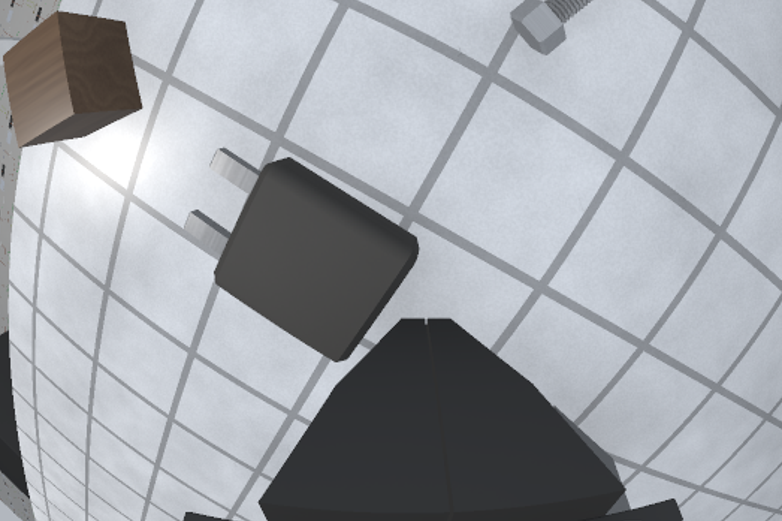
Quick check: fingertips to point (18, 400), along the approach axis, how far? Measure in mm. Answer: 17 millimeters.
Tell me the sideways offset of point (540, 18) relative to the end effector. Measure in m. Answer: Right 0.026 meters.
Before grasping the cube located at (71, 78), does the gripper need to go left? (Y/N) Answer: Y.
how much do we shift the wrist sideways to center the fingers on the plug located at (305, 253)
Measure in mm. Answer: Left 32 millimeters.
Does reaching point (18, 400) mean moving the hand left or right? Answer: Left.
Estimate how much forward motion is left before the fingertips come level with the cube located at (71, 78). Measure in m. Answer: 0.006 meters.
